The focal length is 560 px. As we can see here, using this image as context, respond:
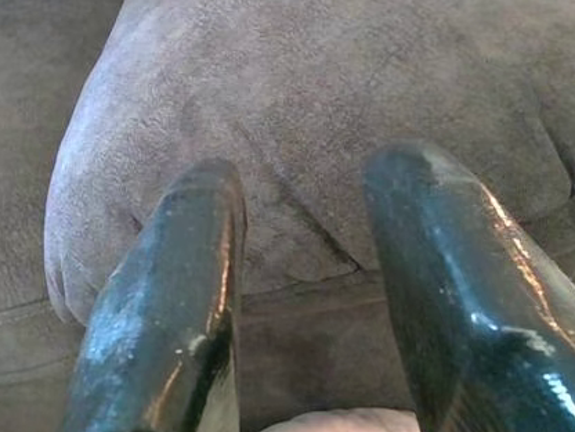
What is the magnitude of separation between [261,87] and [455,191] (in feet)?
0.418

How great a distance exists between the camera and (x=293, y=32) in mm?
198

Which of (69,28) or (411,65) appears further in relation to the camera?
(69,28)

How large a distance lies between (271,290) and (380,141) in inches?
2.60

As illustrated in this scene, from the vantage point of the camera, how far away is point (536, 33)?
7.31 inches

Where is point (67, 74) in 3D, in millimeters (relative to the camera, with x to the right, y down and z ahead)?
(-156, -101, 374)

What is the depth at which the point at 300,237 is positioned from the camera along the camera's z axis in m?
0.190

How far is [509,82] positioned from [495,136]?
0.018 meters

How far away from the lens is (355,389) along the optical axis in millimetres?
349

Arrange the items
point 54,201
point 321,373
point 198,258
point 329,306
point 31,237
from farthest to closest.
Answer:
point 321,373
point 31,237
point 54,201
point 329,306
point 198,258

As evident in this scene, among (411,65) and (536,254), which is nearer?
(536,254)

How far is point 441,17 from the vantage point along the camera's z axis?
18.9cm

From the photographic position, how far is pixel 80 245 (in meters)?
0.221

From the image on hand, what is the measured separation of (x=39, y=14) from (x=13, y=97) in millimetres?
107

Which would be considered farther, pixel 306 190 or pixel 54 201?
pixel 54 201

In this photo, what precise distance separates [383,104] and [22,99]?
0.902 feet

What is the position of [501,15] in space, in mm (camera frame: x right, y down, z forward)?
(72, -68, 189)

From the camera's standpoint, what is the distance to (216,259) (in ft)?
0.212

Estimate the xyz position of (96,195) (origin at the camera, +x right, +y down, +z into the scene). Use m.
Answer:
(-0.076, -0.008, 0.215)

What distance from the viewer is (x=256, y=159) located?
187mm

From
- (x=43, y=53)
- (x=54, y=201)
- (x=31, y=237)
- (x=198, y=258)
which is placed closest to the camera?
(x=198, y=258)

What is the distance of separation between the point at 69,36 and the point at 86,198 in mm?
242

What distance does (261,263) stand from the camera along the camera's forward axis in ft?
0.643
